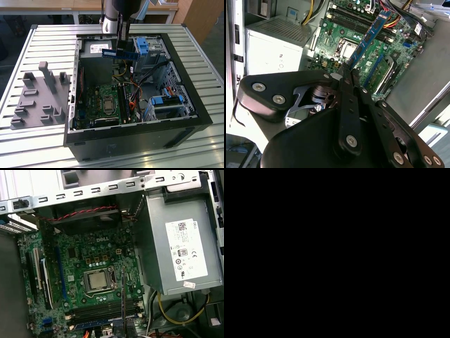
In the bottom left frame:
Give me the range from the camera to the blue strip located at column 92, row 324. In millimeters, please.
Depth: 332 mm.

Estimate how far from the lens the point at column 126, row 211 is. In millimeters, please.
About 303 mm from the camera.

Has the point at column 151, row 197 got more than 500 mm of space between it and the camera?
No.

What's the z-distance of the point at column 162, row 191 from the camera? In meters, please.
Maybe 0.223 m.

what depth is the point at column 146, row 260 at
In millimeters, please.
Close to 301 mm.

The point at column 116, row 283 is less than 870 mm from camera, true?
Yes.

